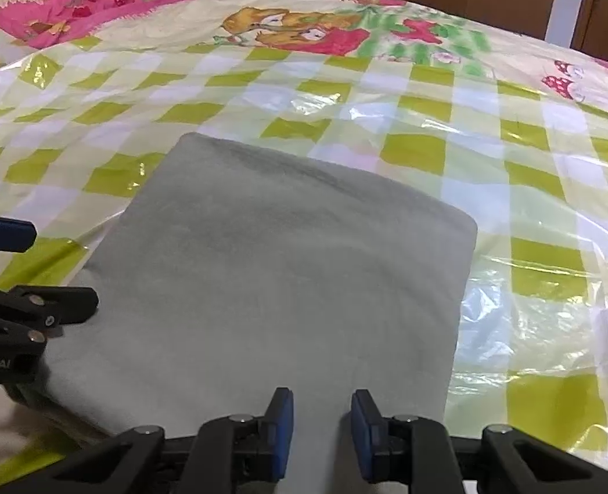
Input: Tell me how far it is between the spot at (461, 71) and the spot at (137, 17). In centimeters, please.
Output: Approximately 68.5 cm
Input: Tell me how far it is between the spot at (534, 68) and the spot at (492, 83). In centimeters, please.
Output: Approximately 20.6 cm
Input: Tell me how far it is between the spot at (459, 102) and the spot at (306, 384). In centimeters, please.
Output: Approximately 41.1 cm
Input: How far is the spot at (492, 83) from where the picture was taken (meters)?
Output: Approximately 0.501 m
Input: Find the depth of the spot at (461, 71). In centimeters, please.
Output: Approximately 52.9 cm
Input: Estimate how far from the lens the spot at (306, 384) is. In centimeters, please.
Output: Approximately 16.2 cm
